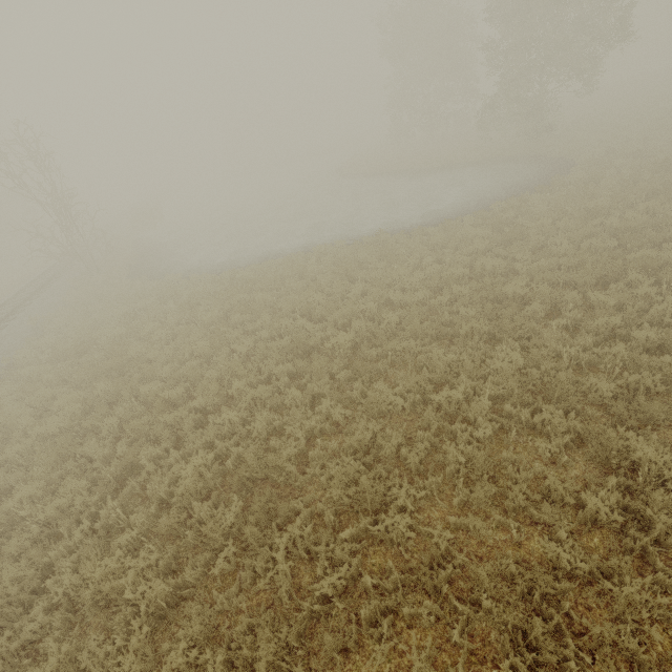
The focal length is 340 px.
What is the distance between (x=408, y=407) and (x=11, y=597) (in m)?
7.09

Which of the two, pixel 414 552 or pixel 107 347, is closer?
pixel 414 552

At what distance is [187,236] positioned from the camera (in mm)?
27812

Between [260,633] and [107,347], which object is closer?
[260,633]

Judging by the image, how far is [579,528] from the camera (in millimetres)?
4555

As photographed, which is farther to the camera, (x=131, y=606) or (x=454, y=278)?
(x=454, y=278)

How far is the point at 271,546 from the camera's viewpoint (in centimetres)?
514

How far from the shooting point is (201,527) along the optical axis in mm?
5461

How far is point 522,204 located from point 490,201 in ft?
12.6

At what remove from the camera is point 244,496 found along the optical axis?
611 centimetres

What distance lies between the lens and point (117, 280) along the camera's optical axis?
64.5 feet

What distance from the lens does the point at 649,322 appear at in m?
7.15

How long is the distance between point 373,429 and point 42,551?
6225 mm

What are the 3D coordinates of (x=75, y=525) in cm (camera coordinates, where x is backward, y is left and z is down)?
(-621, 482, 350)

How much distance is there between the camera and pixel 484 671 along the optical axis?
367 centimetres

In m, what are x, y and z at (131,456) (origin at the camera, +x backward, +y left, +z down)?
(-7.09, 4.31, 2.54)

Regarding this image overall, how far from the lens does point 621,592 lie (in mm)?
3549

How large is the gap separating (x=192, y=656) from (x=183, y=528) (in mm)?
1946

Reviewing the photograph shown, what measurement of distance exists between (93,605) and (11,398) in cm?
897

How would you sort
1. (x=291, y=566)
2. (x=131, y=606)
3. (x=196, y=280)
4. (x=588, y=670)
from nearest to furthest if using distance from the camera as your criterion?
(x=588, y=670), (x=291, y=566), (x=131, y=606), (x=196, y=280)

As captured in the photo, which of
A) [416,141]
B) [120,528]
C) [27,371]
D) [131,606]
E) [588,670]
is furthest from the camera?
[416,141]

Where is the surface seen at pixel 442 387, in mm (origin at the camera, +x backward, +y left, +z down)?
(-7242, -2297, 1120)

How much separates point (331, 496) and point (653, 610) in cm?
390
